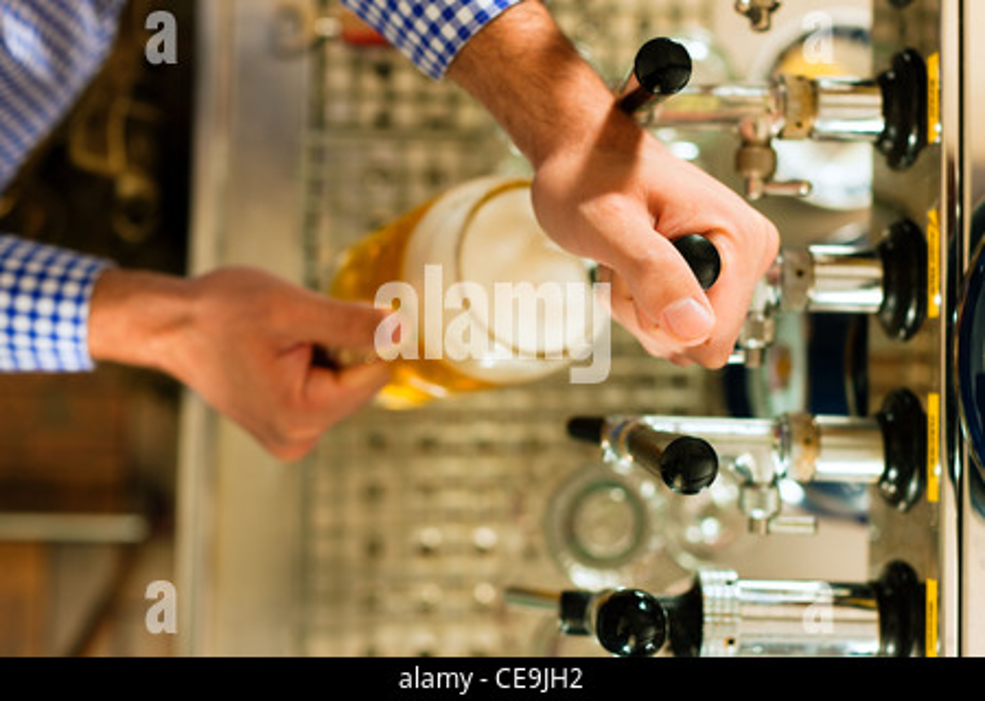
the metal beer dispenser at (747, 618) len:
20.6cm
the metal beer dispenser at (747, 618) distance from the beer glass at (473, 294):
21.1cm
